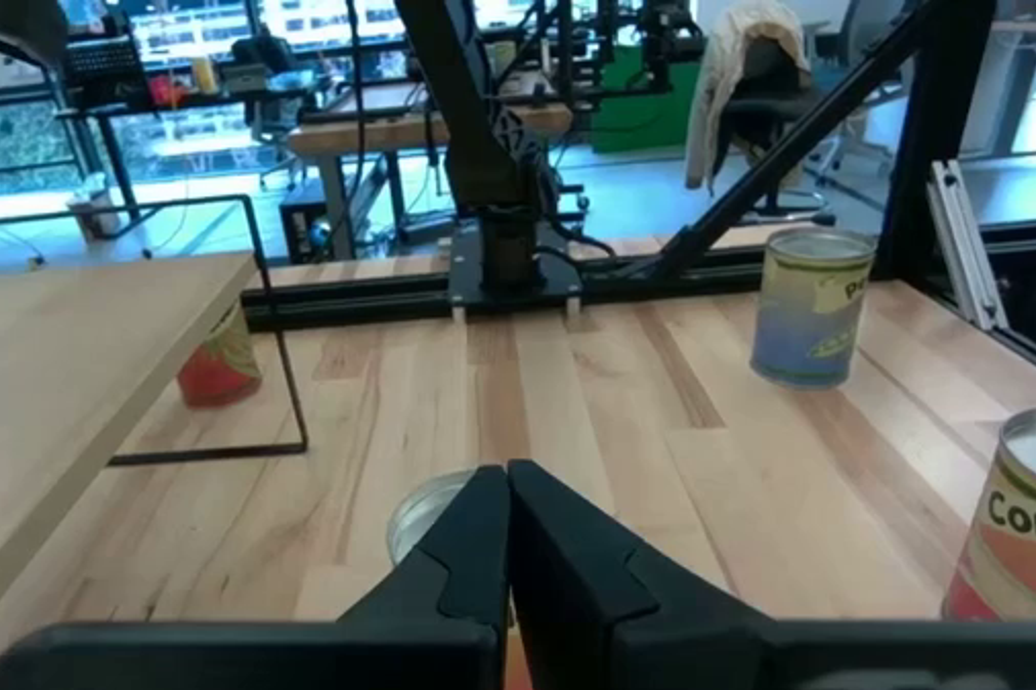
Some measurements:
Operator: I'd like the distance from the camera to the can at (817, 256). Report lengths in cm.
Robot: About 43.5cm from the camera.
